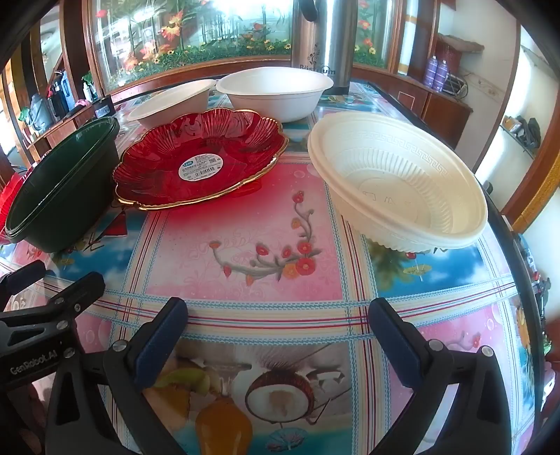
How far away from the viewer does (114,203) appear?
163mm

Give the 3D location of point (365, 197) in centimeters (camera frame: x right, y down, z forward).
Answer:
(4.7, -2.1, 10.9)

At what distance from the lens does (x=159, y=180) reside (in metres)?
0.18

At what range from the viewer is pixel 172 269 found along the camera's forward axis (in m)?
0.13

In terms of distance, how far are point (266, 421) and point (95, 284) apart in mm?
131

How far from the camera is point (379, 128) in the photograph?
169 millimetres

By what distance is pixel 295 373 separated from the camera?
92 mm

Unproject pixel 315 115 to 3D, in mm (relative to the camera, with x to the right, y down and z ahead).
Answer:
(52, -170, 264)

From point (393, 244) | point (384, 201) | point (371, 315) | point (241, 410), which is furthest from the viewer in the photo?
point (384, 201)

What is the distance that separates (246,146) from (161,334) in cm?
18.1

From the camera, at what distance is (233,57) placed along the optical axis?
826 millimetres

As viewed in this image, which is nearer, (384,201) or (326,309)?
(326,309)

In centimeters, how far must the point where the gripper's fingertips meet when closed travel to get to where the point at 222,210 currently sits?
7.4

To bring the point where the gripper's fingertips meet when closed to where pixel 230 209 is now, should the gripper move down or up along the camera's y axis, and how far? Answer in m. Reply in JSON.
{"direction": "up", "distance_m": 0.057}

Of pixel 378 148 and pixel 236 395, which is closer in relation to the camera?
pixel 236 395

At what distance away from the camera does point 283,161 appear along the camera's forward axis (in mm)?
191

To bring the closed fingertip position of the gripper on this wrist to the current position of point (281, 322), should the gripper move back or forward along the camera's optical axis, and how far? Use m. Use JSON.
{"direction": "back", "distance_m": 0.021}

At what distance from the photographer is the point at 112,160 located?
152mm

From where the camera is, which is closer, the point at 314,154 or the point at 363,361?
the point at 363,361

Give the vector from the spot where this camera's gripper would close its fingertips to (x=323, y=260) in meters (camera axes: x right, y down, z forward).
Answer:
(0.027, -0.022, 0.001)

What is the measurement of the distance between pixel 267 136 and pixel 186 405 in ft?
0.70

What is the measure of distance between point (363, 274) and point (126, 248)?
16.8 centimetres

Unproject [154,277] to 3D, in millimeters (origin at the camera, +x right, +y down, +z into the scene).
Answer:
(-80, 26, 122)

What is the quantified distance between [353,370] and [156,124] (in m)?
0.29

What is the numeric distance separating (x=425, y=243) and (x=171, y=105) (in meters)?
0.26

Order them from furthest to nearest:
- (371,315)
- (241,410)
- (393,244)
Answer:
(393,244) > (371,315) > (241,410)

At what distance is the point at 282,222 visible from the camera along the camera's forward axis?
0.486 feet
